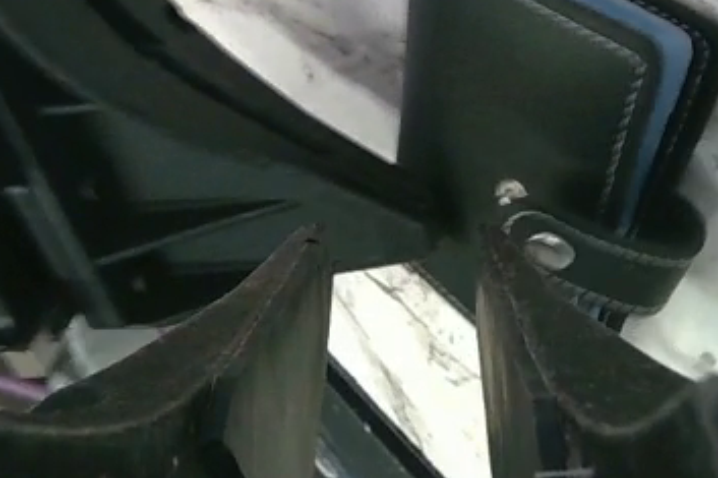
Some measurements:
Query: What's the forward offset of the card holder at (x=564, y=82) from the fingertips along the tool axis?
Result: 2.6 centimeters
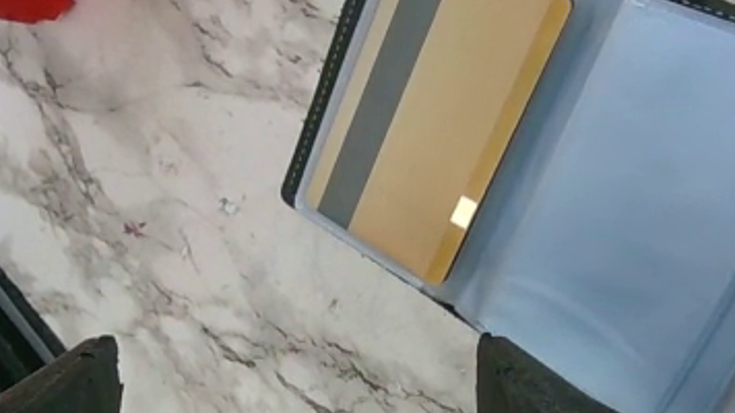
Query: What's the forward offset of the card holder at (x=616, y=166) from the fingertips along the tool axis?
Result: 6.2 centimeters
